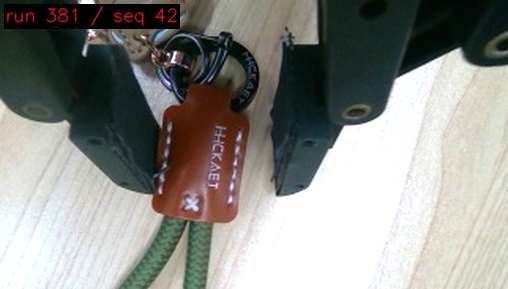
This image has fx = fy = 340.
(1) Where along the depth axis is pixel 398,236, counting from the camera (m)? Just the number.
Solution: 0.109
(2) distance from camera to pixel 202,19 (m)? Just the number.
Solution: 0.117
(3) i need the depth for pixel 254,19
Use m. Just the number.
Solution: 0.118
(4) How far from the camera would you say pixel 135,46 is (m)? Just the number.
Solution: 0.107
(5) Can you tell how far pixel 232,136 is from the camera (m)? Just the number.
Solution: 0.102
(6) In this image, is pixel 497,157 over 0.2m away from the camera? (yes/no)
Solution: No.
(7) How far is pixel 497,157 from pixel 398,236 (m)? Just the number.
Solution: 0.041
